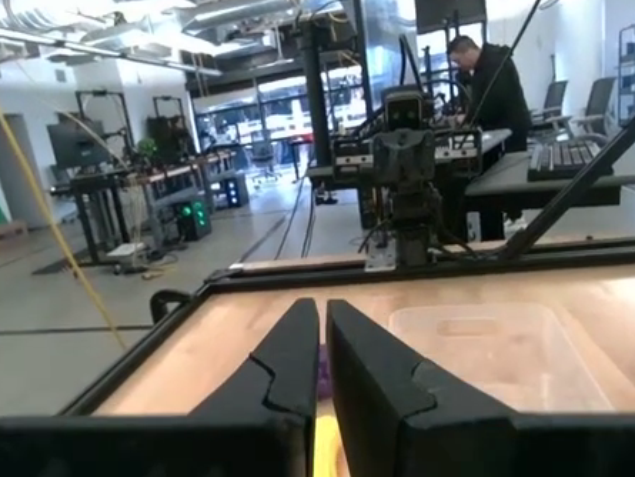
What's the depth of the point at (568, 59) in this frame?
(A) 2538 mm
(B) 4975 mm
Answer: (B) 4975 mm
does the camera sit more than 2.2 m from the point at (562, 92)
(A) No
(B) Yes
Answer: (B) Yes
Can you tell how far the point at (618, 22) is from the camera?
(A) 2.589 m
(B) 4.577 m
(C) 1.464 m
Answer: (B) 4.577 m
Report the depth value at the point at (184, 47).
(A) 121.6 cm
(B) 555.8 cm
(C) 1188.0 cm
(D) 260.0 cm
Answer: (B) 555.8 cm
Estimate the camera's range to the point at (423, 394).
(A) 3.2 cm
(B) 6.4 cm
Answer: (B) 6.4 cm
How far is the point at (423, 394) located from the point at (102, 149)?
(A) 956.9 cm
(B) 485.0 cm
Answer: (B) 485.0 cm
